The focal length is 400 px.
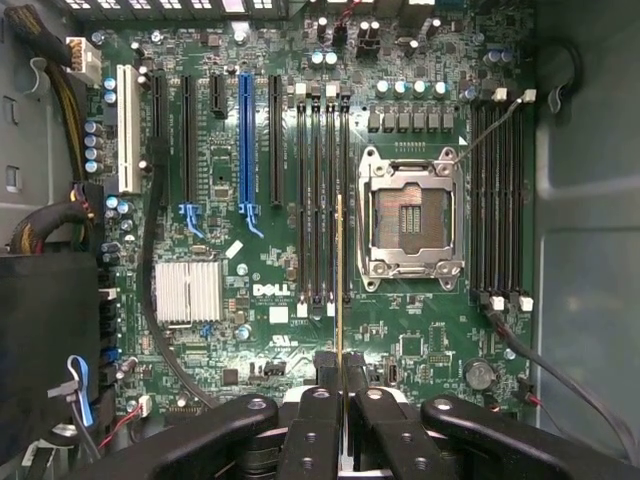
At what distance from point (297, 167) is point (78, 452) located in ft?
0.793

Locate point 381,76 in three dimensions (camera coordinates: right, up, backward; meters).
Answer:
(0.045, 0.121, -0.282)

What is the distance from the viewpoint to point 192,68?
0.919 feet

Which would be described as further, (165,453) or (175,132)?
(175,132)

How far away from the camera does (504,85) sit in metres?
0.281

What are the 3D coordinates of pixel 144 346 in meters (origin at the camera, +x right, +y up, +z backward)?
(-0.128, -0.075, -0.287)

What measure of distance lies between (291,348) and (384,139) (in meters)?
0.166

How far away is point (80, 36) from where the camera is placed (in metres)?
0.277

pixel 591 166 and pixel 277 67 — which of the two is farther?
pixel 277 67

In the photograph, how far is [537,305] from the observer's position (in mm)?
285

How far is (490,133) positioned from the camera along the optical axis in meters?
0.282

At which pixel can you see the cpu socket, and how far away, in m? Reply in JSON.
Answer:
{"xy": [410, 223], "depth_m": 0.283}

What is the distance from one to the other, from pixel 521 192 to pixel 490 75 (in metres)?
0.088

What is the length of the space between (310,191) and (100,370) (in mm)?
194

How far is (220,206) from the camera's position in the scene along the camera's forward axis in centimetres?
28.4

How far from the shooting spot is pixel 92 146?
274 mm

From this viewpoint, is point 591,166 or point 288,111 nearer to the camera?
point 591,166

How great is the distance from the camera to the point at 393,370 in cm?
28.1

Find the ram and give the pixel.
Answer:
[340, 281]
